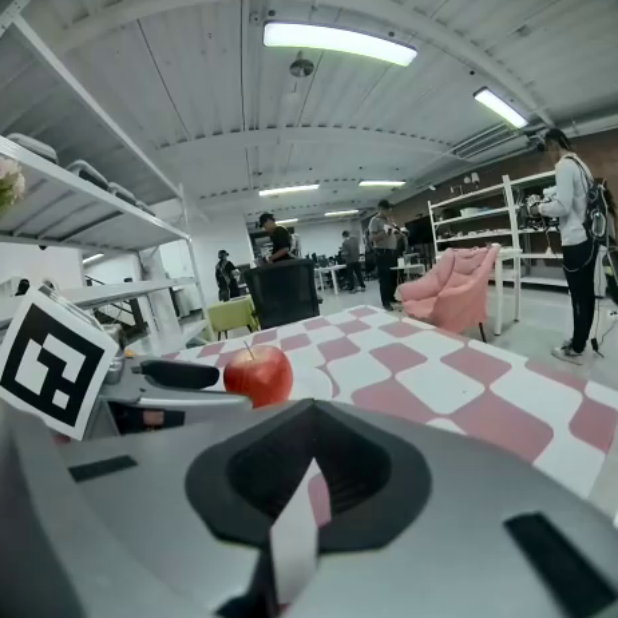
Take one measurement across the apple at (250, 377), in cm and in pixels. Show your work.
Real size ≈ 8.0 cm
Opposite edges: (223, 383), (292, 370)
Size in pixels = √((292 − 223)² + (383 − 370)²) = 70 px
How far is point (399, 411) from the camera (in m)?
0.196
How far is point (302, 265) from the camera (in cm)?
149.6
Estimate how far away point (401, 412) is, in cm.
19.4
